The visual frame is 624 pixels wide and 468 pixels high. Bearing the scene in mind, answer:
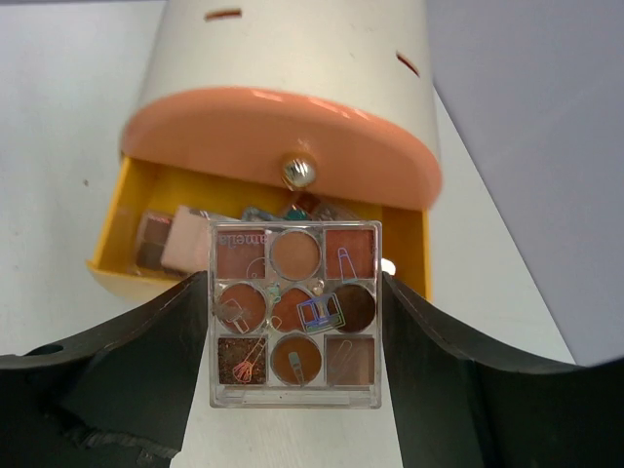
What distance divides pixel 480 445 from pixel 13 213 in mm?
452

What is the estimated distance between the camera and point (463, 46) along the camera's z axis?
0.52 metres

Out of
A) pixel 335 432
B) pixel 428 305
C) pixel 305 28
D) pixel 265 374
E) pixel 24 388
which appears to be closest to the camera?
pixel 24 388

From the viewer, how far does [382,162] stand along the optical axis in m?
0.23

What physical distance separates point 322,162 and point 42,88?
38.4cm

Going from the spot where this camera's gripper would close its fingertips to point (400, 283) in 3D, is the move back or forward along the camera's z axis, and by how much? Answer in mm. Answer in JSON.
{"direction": "back", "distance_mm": 18}

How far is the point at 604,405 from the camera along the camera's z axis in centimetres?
3.9

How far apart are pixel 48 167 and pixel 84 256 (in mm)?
108

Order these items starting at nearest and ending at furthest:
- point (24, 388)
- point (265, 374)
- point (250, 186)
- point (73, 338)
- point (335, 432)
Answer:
point (24, 388)
point (73, 338)
point (265, 374)
point (250, 186)
point (335, 432)

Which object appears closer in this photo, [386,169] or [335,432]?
[386,169]

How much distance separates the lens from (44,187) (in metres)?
0.39

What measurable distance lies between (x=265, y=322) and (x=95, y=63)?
0.47m

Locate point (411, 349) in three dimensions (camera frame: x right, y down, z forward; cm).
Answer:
(2.6, 2.9, 10.0)

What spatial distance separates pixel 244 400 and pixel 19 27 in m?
0.54

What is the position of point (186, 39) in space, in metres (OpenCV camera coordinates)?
(-0.071, -0.113, 0.213)

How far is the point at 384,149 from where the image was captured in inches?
8.61

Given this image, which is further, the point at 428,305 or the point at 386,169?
the point at 386,169

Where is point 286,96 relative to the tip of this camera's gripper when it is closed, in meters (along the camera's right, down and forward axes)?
(-0.007, -0.089, 0.042)

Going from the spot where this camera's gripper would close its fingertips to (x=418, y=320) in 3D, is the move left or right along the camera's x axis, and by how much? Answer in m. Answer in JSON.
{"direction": "right", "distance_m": 0.033}

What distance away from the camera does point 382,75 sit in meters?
0.22

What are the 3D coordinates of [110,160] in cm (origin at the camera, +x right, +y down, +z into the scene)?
(-22.1, -8.7, 41.6)

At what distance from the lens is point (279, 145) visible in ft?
0.73

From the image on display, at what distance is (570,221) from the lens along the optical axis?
440mm

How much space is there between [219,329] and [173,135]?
0.443ft

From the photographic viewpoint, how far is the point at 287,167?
0.23 metres

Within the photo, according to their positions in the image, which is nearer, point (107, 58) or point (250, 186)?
point (250, 186)

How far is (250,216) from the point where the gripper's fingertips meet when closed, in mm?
165
